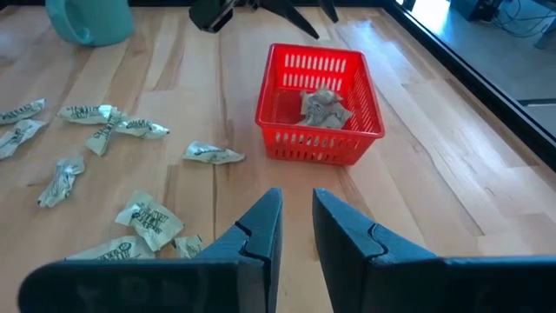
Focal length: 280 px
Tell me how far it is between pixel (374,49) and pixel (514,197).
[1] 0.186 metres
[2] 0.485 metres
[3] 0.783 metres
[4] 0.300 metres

[4] 0.300 metres

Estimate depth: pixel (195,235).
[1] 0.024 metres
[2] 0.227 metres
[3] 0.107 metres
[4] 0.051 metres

[2] 0.227 metres

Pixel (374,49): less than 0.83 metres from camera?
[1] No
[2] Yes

[2] Yes

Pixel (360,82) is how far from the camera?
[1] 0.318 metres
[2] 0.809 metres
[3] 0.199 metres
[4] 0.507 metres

[1] 0.318 metres

